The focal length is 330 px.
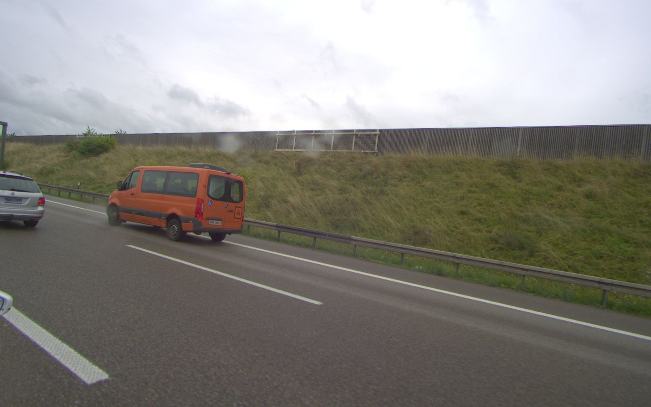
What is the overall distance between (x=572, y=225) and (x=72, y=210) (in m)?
23.6

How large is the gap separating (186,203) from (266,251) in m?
2.91

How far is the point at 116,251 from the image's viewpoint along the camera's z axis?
7.82 meters

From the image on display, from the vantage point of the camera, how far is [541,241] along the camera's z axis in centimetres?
1407

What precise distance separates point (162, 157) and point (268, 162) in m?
15.5

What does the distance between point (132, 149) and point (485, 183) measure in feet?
136

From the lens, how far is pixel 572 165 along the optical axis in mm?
18731

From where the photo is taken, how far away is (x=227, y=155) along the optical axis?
1302 inches

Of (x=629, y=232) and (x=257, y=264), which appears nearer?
(x=257, y=264)

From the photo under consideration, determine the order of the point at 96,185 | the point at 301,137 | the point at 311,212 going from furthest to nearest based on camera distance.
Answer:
1. the point at 96,185
2. the point at 301,137
3. the point at 311,212

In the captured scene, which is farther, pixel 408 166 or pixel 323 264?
pixel 408 166

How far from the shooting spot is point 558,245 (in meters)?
14.2

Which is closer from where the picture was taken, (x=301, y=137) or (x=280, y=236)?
(x=280, y=236)

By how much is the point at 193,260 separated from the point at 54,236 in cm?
401

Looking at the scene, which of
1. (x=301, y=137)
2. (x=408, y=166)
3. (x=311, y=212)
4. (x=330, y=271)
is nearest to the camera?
(x=330, y=271)

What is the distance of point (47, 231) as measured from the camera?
354 inches

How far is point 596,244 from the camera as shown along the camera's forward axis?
1381 cm

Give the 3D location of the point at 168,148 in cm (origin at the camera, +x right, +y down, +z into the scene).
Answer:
(-1851, -719, 3908)

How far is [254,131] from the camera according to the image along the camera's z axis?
3382 cm

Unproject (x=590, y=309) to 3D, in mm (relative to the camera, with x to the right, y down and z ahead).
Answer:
(6779, 2394, 8597)

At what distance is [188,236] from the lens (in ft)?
33.6

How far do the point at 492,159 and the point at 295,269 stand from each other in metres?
18.2

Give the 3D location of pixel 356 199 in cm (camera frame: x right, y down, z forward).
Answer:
(179, -75, 2036)
